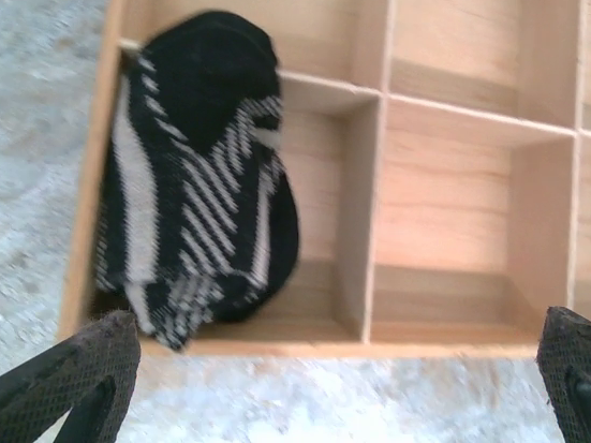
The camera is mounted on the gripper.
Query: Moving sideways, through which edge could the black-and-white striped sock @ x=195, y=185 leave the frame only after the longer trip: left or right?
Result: Right.
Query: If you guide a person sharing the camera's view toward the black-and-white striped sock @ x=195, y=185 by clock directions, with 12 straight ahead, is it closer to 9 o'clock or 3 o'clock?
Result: 9 o'clock.
